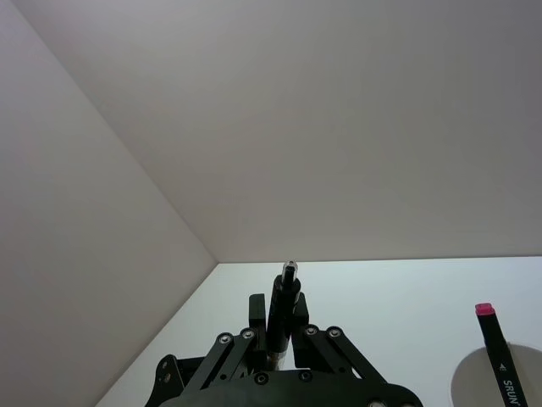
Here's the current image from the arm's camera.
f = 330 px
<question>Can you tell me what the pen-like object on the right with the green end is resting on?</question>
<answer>Its end is pink rather than green, and it lies over a grey round shape on the white surface.</answer>
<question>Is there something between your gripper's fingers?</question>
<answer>Yes, a slim dark object.</answer>
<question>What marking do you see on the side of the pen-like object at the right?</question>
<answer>White lettering that looks like "SRUN"</answer>
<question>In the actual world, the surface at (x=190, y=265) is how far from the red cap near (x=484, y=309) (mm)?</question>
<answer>786 millimetres</answer>
